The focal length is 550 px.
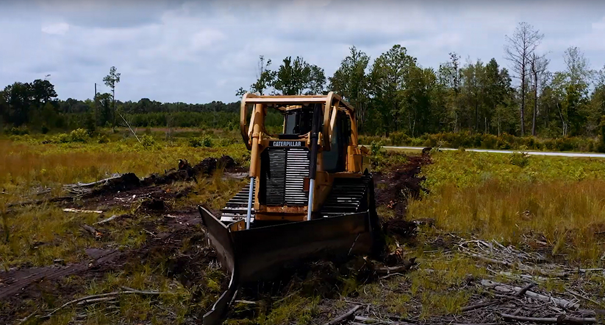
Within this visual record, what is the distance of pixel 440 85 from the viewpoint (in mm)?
66081

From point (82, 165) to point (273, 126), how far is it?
10477 mm

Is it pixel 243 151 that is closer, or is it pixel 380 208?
pixel 380 208

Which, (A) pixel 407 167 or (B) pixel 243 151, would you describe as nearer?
(A) pixel 407 167

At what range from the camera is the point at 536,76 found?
54.2 metres

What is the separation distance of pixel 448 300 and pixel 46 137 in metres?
4.58

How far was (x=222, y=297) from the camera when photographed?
20.4ft

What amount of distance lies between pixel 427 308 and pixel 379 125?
6097 centimetres

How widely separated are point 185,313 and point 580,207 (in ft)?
28.6

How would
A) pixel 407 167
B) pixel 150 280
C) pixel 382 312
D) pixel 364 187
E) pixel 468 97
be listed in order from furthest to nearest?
pixel 468 97 → pixel 407 167 → pixel 364 187 → pixel 150 280 → pixel 382 312

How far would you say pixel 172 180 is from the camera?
17808mm

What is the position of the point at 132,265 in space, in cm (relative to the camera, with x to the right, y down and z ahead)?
(-250, 151, 808)

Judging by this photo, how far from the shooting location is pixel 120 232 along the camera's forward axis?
10699 mm

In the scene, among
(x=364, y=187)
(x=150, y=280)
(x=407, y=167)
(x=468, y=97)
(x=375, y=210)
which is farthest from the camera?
(x=468, y=97)

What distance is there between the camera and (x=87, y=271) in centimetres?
805

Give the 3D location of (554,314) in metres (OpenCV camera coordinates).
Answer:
(2.75, 1.66, 6.00)

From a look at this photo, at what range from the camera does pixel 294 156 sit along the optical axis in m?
8.38

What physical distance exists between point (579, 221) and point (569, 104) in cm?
4703

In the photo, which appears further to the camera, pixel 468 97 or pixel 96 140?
pixel 468 97

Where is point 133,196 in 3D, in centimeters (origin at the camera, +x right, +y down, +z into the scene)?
(-460, 92, 1492)

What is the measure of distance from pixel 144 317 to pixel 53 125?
2.70 meters

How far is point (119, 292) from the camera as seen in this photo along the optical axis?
6826mm

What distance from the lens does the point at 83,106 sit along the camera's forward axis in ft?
43.5
